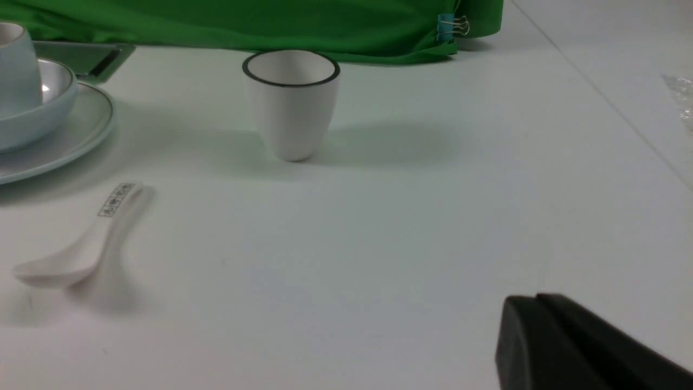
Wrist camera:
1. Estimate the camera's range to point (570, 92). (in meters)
0.586 meters
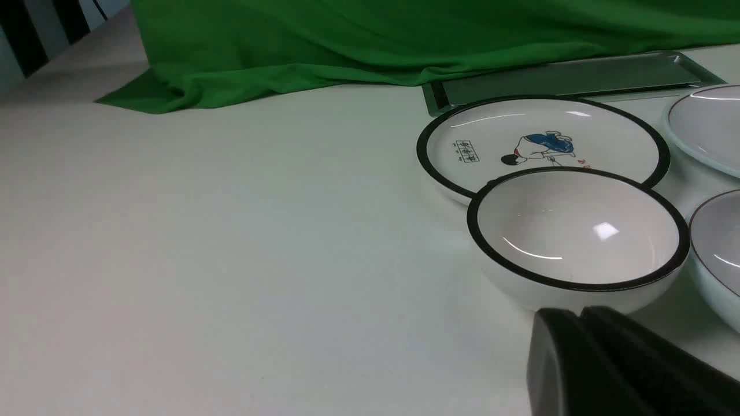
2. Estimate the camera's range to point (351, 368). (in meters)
0.281 meters
